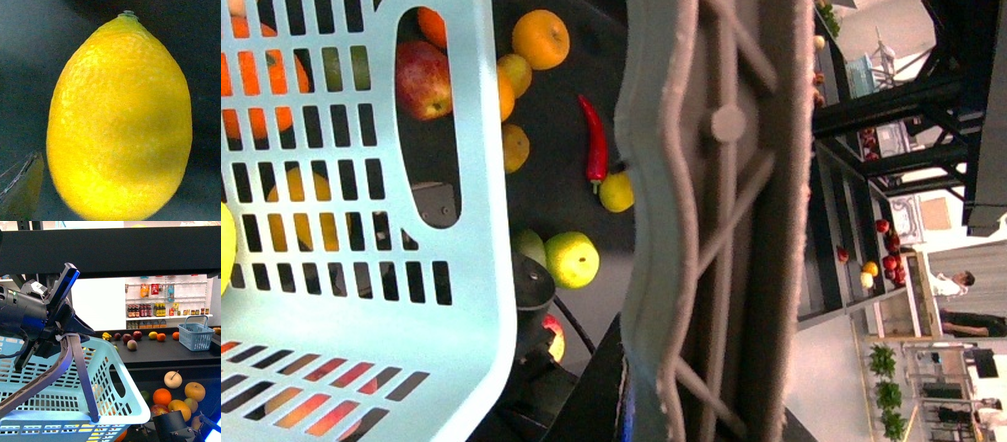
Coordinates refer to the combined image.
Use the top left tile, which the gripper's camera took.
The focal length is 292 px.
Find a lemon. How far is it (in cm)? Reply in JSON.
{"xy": [120, 125], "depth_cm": 10.4}
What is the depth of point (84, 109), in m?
0.106
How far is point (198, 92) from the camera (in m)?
0.173
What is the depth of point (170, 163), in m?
0.110
